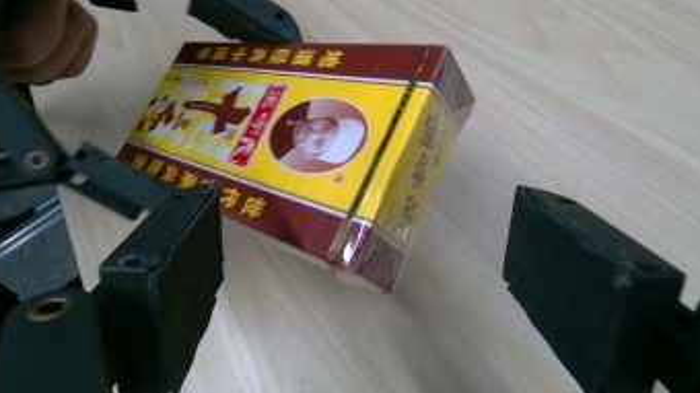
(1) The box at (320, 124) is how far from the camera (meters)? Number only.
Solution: 0.118
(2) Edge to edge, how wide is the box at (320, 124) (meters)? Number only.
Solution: 0.057
